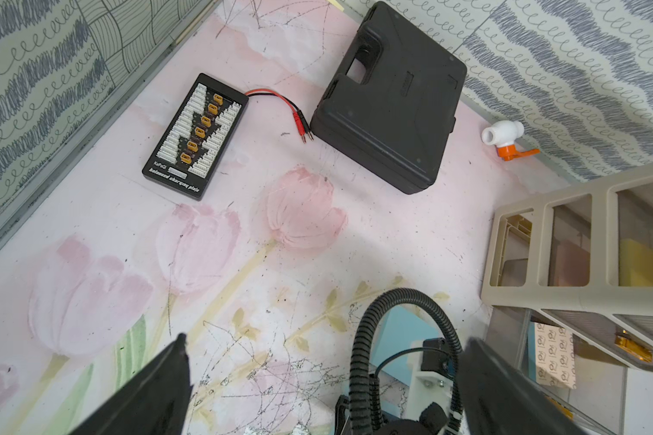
<question>Which way, and how far, should the hand shift sideways to be centered on the black case at 387,119?
A) right: 8.4cm
B) left: 8.4cm</question>
<answer>A) right: 8.4cm</answer>
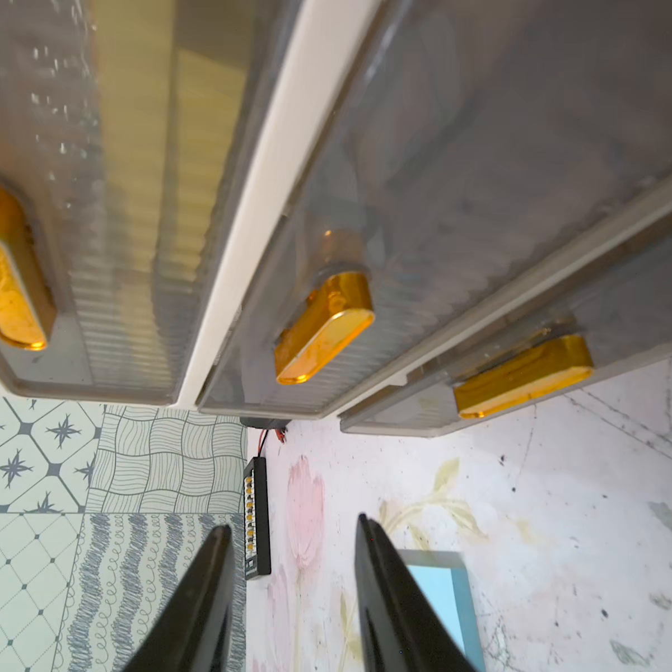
<question>Which way, and how far, should the hand shift sideways to be centered on the gold handle at 337,316?</question>
<answer>Right: 1.2cm</answer>
